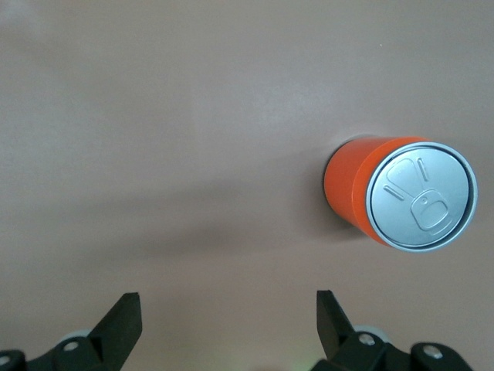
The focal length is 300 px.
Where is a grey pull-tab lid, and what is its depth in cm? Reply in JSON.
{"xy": [422, 193], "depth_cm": 43.2}
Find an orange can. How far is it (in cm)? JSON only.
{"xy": [407, 189], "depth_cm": 43.2}
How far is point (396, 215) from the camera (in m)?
0.44
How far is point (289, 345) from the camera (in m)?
0.70
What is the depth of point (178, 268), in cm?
66.4
